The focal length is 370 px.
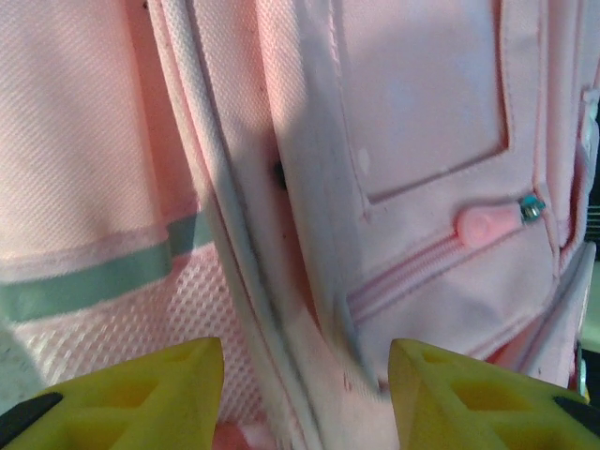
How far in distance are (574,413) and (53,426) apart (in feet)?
0.27

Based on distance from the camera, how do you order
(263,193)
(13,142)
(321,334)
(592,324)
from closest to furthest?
1. (13,142)
2. (263,193)
3. (321,334)
4. (592,324)

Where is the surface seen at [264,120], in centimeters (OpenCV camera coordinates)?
(-0.9, -2.7, 9.5)

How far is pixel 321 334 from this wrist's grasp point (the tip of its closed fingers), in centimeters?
2.8

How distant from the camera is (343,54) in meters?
0.11

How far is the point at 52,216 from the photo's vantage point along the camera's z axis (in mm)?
81

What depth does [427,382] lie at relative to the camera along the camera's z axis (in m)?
0.07

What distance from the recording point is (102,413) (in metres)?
0.06

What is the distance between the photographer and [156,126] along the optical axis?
0.314 feet

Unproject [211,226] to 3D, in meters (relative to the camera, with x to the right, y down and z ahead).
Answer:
(-0.024, 0.001, 0.097)

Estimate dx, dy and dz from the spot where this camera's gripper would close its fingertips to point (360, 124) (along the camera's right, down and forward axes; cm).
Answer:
(1.9, -6.7, 2.7)

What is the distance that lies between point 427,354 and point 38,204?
9.2cm

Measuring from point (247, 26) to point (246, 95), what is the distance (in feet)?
0.05

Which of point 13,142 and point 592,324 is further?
point 592,324

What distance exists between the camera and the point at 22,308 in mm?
84

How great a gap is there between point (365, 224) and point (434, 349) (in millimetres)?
51

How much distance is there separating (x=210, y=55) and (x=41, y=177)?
0.05m

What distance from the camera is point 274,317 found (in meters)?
0.11

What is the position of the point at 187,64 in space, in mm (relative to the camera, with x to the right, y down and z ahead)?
(-26, -36, 82)

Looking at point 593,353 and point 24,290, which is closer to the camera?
point 24,290

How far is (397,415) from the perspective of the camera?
0.282ft

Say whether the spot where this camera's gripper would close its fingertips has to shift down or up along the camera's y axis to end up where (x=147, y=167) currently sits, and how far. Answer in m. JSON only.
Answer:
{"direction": "up", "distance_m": 0.049}

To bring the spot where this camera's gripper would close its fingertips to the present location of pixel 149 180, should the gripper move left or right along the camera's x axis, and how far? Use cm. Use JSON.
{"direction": "left", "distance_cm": 4.1}

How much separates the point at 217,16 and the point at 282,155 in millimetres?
36

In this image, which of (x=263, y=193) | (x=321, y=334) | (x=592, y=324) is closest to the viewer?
(x=263, y=193)

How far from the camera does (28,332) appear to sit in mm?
86
